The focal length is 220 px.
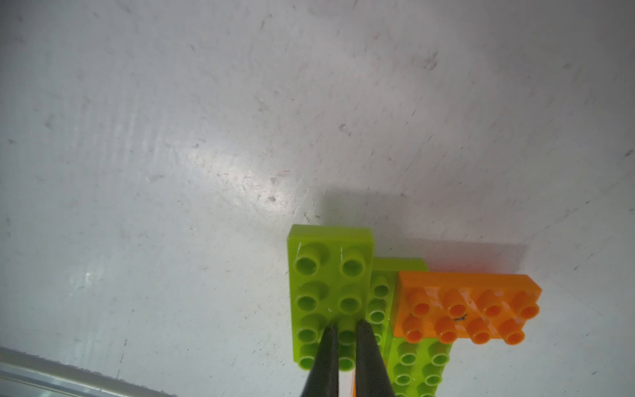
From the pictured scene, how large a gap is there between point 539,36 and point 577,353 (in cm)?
19.5

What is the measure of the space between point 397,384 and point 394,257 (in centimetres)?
6.9

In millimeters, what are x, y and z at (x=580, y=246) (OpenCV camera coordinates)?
(138, 22, 117)

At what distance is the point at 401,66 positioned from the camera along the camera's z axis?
8.3 cm

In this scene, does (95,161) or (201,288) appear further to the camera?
(201,288)

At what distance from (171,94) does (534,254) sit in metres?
0.19

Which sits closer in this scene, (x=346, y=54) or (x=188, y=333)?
(x=346, y=54)

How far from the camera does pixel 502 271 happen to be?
0.402ft

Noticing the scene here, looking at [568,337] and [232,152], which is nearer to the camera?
[232,152]

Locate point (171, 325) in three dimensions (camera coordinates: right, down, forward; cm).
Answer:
(-8.9, 6.9, 13.3)

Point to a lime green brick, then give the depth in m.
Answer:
[329, 291], 0.088 m

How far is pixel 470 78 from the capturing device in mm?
85

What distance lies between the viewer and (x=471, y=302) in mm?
103

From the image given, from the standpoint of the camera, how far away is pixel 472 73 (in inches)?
3.34

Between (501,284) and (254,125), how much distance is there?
12.9 centimetres

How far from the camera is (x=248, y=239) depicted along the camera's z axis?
0.11m

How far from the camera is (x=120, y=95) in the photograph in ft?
0.28

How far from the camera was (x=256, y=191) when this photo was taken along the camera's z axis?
0.333 feet
